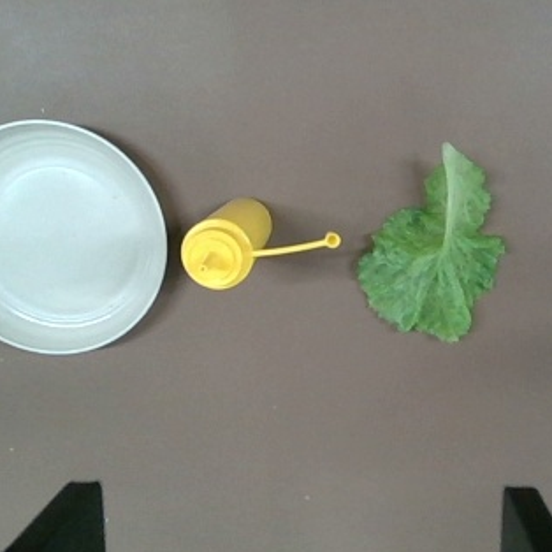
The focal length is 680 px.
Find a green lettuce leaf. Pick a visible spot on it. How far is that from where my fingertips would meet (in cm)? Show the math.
Where the fingertips would meet: pixel (309, 502), depth ~ 16.4 cm
Green lettuce leaf: pixel (426, 269), depth ~ 58.0 cm
Ahead = object depth - fingertip depth = 58.0 - 16.4 = 41.6 cm
Right of the fingertips ~ 7.2 cm
Down from the fingertips ~ -4.7 cm
Total distance = sqrt(ahead**2 + right**2 + down**2) = sqrt(41.6**2 + 7.2**2 + (-4.7)**2) = 42.5 cm
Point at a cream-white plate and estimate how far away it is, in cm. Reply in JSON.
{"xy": [46, 224], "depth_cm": 58.0}
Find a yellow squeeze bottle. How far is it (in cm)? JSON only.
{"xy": [222, 246], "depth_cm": 43.6}
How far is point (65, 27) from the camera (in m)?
0.55
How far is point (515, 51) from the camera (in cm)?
56.4
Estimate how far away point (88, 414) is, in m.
0.62
